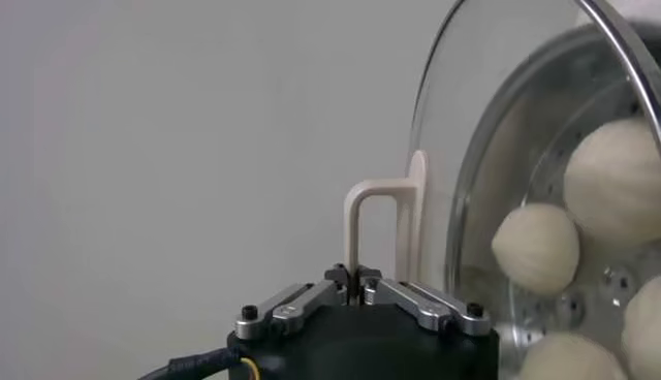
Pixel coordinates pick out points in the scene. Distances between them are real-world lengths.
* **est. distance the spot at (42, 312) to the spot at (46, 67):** 16.6in.
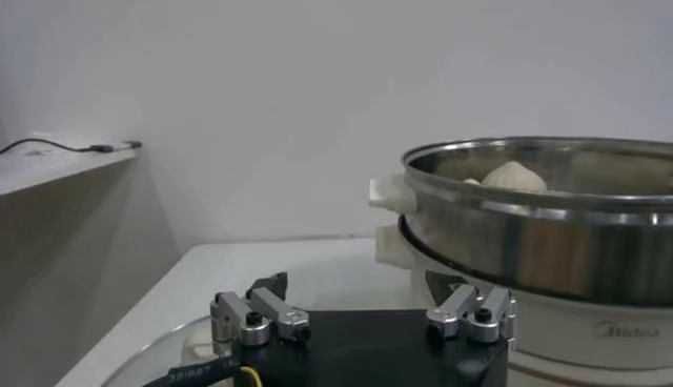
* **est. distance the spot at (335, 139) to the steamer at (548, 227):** 19.1in.
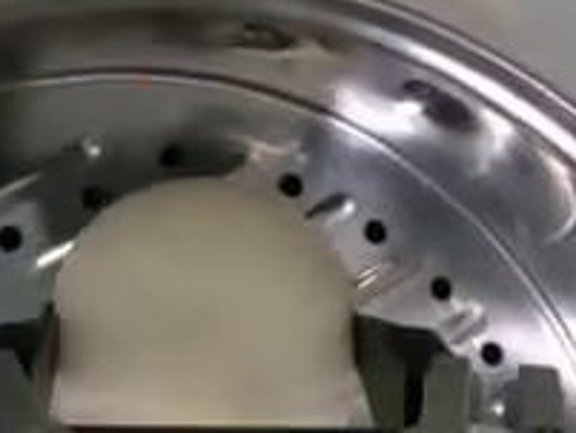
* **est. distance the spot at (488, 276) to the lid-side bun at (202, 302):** 3.3in.
